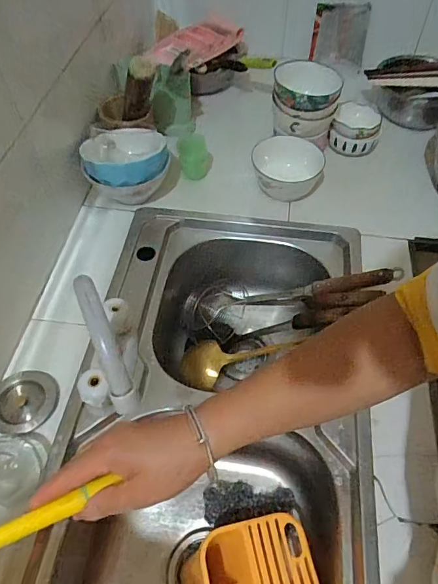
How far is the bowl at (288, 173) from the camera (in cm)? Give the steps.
Opposite edges: (251, 162), (325, 162)
True size ≈ 13.6 cm
Size in the image = 325 - 251 = 74 px
Focal length ≈ 440 px
Distance = focal length · true size / size in the image = 440 · 13.6 / 74 = 80.9 cm
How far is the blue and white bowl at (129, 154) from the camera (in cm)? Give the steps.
Opposite edges: (81, 166), (168, 149)
True size ≈ 15.0 cm
Size in the image = √((168 - 81)² + (166 - 149)²) = 89 px
Distance = focal length · true size / size in the image = 440 · 15.0 / 89 = 74.2 cm
